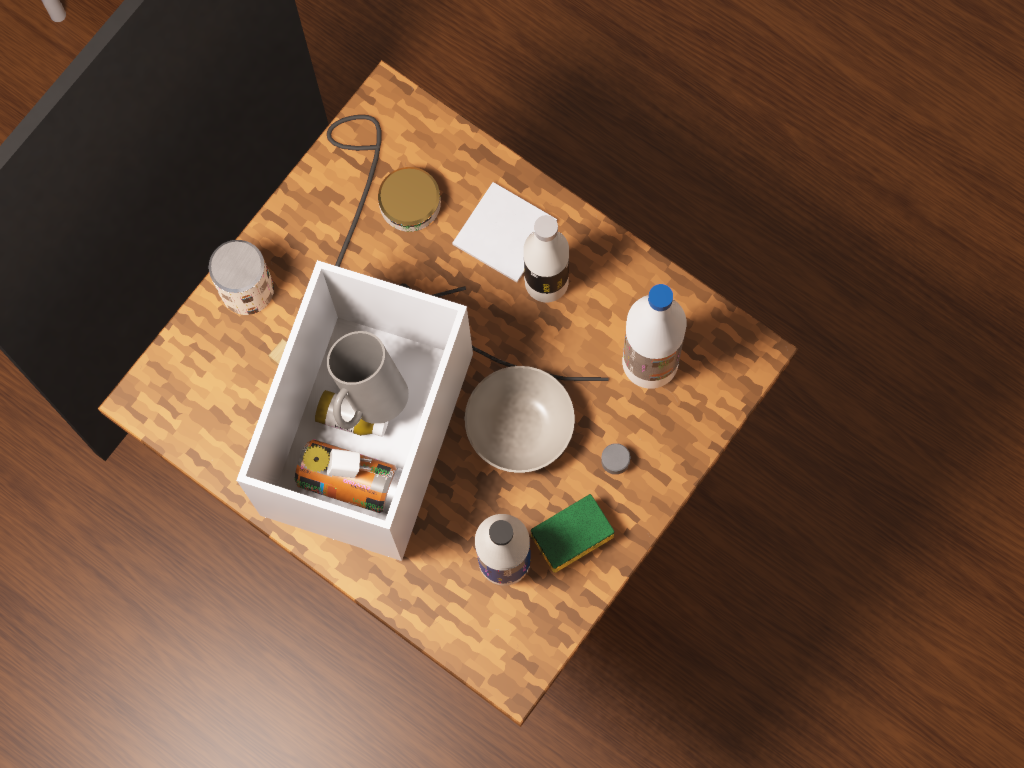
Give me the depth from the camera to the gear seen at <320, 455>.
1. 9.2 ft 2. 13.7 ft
1. 9.2 ft
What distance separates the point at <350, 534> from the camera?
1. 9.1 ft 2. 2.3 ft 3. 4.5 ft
1. 9.1 ft
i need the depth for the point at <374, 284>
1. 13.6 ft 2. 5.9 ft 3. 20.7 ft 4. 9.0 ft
4. 9.0 ft
